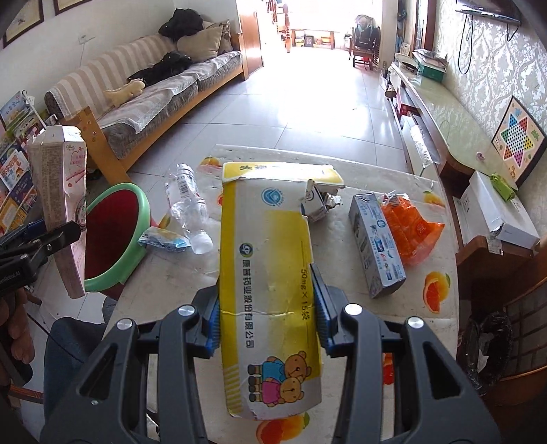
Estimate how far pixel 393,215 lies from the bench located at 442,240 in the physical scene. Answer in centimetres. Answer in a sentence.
The direct distance between the bench located at 442,240 and pixel 393,215 works out to 13.6 centimeters.
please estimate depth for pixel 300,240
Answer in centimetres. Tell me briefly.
The z-distance from the camera to pixel 300,240 is 10.0 centimeters.
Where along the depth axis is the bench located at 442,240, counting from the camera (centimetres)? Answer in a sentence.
The camera's distance to the bench located at 442,240 comes out to 29.5 centimeters.
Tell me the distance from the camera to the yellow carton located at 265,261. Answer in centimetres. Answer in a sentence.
The range from the camera to the yellow carton located at 265,261 is 9.3 centimeters.
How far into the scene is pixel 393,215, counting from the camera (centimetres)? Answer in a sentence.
From where the picture was taken, pixel 393,215 is about 27.6 centimeters away.
